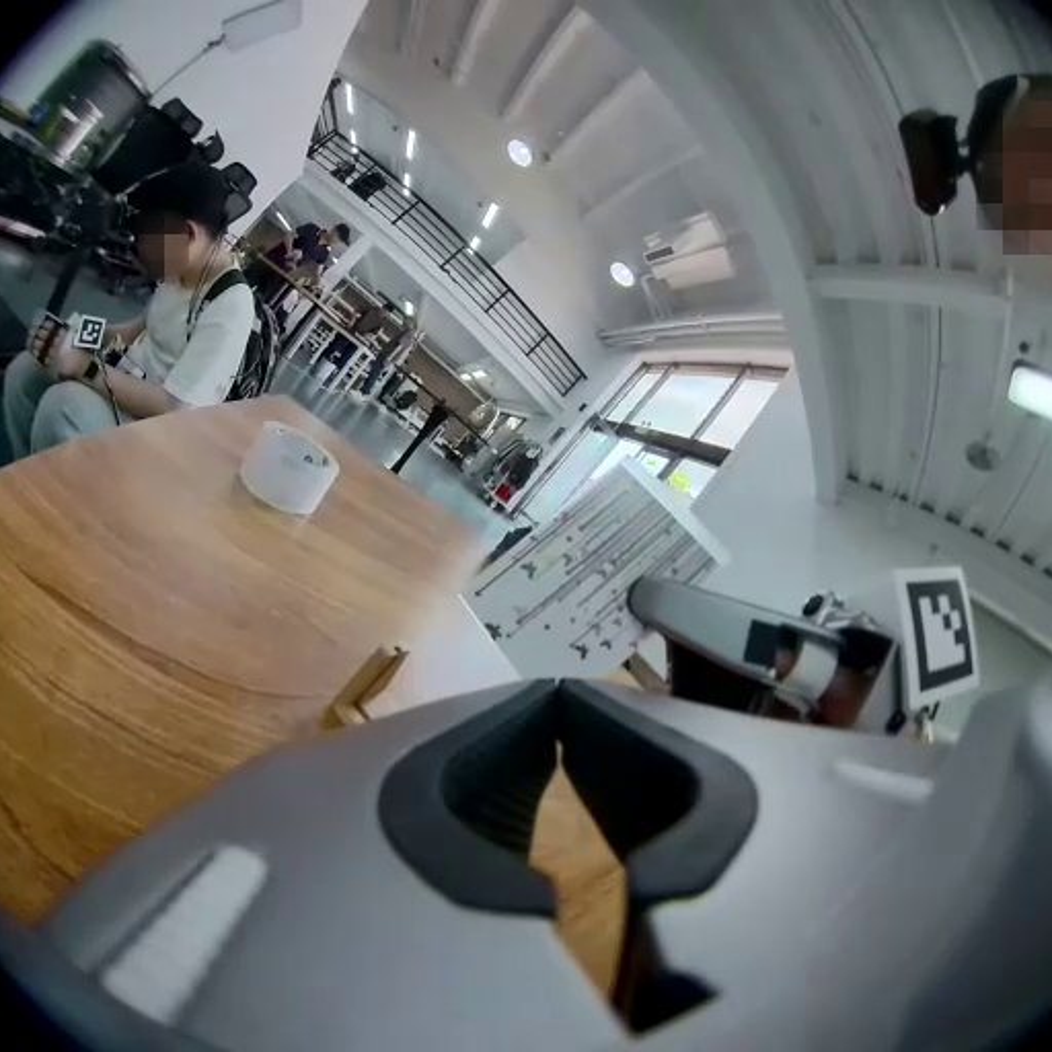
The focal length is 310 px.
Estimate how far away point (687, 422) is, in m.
4.163
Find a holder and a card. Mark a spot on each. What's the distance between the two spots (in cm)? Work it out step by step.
Holder: at (360, 685), depth ≈ 16.8 cm
Card: at (592, 549), depth ≈ 17.6 cm
Offset across the image ≈ 17.1 cm
Depth offset = 17.6 - 16.8 = 0.8 cm
Distance = √(offset across the image² + depth offset²) = √(17.1² + 0.8²) = 17.1 cm
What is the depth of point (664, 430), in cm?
438.4
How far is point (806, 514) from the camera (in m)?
2.272
